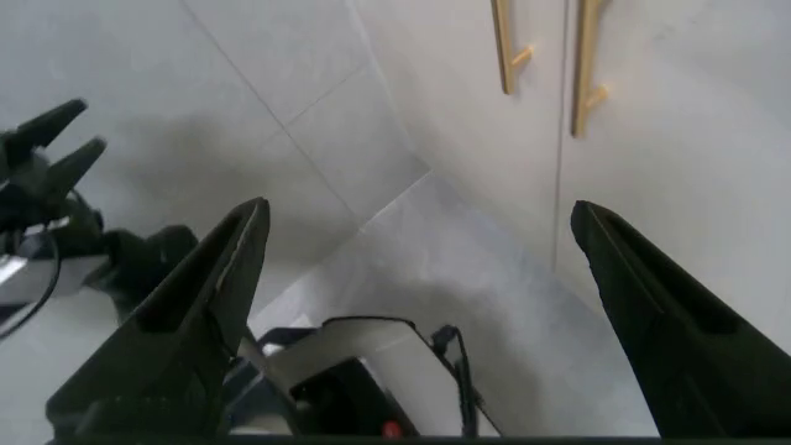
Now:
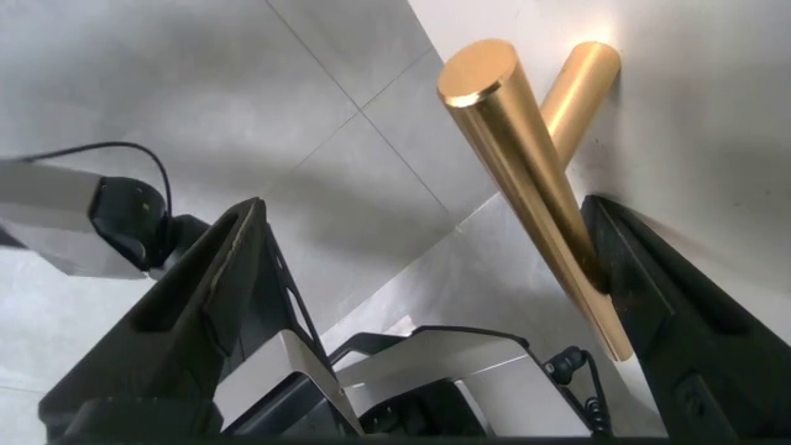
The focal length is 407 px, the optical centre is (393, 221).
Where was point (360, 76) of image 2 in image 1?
[285, 100]
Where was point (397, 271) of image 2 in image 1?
[306, 271]
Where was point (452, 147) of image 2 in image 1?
[359, 162]
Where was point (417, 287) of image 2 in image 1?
[325, 283]
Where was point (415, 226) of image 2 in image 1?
[325, 229]
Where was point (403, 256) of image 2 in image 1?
[313, 256]
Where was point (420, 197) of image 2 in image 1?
[330, 203]
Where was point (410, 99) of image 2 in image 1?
[326, 121]
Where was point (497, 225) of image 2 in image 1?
[394, 227]
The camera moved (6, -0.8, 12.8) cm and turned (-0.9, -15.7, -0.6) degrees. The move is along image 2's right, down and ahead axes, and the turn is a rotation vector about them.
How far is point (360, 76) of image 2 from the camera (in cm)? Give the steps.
Match in image 1: (285, 100)
Lens distortion: small
Corrected for the turn = (285, 100) rotated by (0.9, 15.7, 0.6) degrees = (400, 97)
Shift in x = 400 − 360 = 40 px
Pixels from centre = 400 − 393 = 7 px
Depth = (focal length × move right − pixels from centre × move ahead) / shift = (407 × 6 − 7 × 12.8) / 40 = (2442 − 89.6) / 40 = 2352.4 / 40 = 58.8 cm
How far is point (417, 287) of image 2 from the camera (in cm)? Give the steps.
Match in image 1: (325, 283)
Lens distortion: small
Corrected for the turn = (325, 283) rotated by (0.9, 15.7, 0.6) degrees = (437, 276)
Shift in x = 437 − 417 = 20 px
Pixels from centre = 437 − 393 = 44 px
Depth = (focal length × move right − pixels from centre × move ahead) / shift = (407 × 6 − 44 × 12.8) / 20 = (2442 − 563.2) / 20 = 1878.8 / 20 = 93.9 cm
